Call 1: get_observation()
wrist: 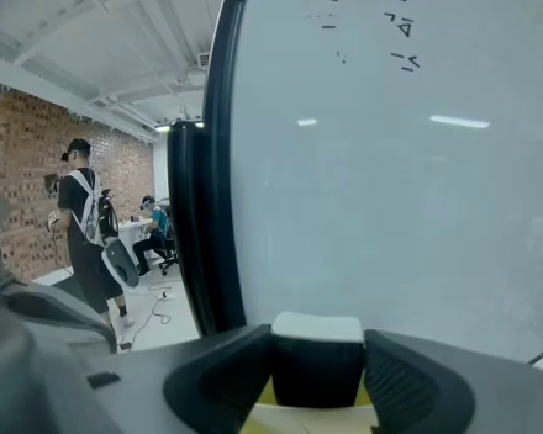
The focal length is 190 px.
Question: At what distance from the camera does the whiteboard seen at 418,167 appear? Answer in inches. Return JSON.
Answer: {"answer_in": 4}

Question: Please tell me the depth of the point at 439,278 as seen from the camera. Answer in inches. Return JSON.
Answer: {"answer_in": 4}

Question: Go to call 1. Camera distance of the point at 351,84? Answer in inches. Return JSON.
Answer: {"answer_in": 4}

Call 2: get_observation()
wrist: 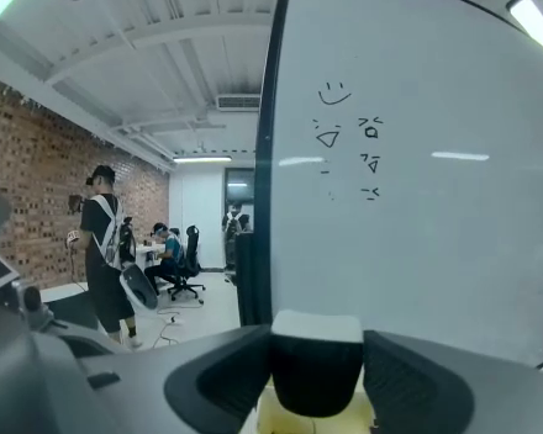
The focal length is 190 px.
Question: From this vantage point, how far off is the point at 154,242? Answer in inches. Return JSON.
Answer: {"answer_in": 134}

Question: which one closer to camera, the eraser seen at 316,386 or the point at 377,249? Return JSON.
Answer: {"answer": "eraser seen at 316,386"}

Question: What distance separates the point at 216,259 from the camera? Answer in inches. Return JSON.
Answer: {"answer_in": 141}

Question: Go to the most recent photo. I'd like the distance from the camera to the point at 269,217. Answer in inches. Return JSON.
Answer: {"answer_in": 9}

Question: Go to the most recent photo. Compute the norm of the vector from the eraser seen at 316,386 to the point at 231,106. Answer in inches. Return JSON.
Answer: {"answer_in": 105}

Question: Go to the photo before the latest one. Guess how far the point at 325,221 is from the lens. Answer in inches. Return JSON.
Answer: {"answer_in": 4}

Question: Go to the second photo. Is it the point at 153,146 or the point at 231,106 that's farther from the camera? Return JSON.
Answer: {"answer": "point at 153,146"}

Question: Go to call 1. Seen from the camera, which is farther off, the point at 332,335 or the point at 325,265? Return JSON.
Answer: {"answer": "point at 325,265"}

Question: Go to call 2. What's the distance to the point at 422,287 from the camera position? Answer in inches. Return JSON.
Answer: {"answer_in": 7}

